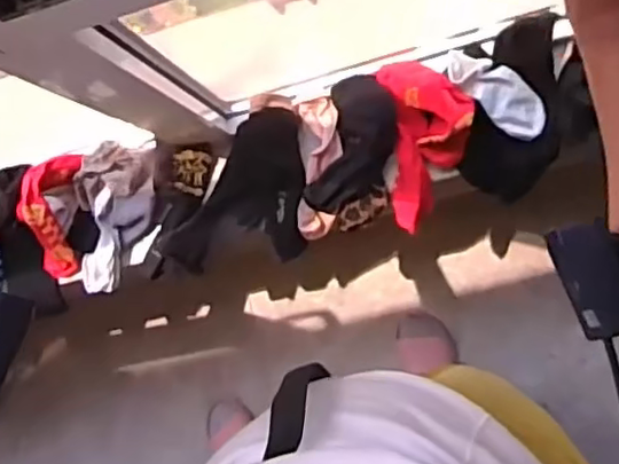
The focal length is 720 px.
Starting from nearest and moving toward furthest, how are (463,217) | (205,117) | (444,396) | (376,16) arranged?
1. (444,396)
2. (205,117)
3. (376,16)
4. (463,217)

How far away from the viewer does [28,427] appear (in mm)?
1486

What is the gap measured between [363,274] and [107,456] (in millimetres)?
650

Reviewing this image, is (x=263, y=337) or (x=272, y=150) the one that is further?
(x=263, y=337)

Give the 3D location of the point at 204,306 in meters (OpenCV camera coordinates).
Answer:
(-0.216, 0.153, 1.484)

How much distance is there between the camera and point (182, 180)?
98.8 centimetres

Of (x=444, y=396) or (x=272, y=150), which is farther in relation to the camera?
(x=272, y=150)

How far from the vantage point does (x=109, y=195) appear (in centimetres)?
98.5

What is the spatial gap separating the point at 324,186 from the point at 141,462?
0.848 meters

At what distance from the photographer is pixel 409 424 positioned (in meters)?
0.513

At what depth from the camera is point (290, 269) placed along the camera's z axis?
1445 mm

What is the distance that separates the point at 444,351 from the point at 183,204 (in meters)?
0.647

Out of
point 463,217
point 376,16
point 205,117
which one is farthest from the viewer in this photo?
point 463,217

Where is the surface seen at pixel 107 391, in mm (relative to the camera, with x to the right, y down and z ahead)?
(-422, 332, 1500)

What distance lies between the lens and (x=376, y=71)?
92.7 centimetres

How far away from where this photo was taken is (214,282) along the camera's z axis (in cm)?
146.6

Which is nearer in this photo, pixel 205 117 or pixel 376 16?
pixel 205 117

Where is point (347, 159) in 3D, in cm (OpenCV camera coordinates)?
(5.1, -9.6, 95.7)

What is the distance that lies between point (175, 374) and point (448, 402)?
1.048 m

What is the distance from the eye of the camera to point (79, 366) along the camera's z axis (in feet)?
4.904

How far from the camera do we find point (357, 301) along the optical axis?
1438mm

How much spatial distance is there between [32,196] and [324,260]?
62.9cm

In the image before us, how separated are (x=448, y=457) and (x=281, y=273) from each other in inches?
38.70
